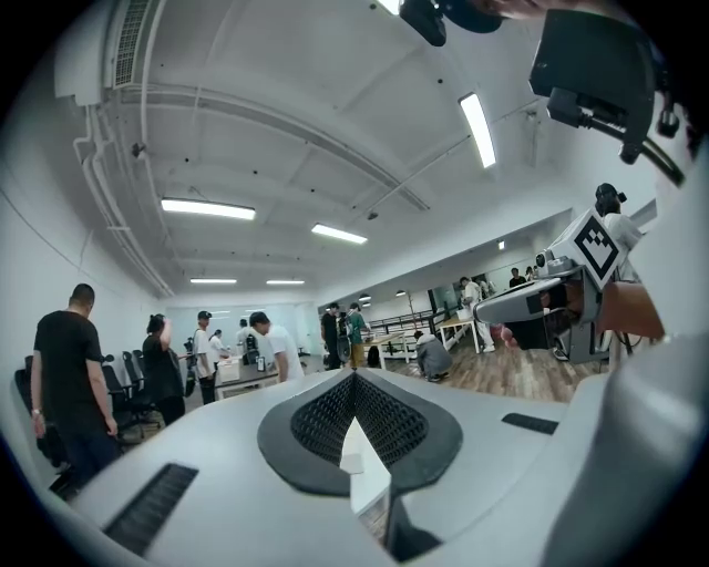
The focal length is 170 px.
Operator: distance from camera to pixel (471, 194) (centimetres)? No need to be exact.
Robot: 280 cm from the camera.
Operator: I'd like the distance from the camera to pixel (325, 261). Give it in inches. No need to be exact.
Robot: It's 250 in away.
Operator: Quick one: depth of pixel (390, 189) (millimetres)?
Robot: Close to 2894 mm.
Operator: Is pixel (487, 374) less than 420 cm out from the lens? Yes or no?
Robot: yes
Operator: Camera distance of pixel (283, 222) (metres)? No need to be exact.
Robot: That's 3.53 m.
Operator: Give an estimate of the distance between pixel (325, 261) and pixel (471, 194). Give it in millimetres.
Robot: 5116 mm
